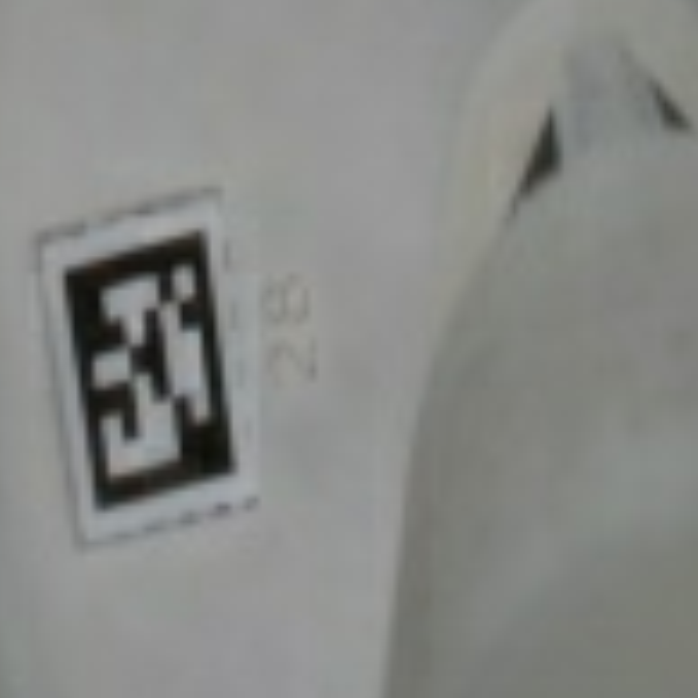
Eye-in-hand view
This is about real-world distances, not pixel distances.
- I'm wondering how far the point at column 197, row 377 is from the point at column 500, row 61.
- The distance is about 0.048 m.
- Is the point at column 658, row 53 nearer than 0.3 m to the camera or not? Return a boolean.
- True
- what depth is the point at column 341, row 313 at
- About 0.154 m from the camera.
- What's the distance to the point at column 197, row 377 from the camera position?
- It's about 0.158 m away.
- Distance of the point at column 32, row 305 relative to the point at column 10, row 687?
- Somewhere around 0.032 m.
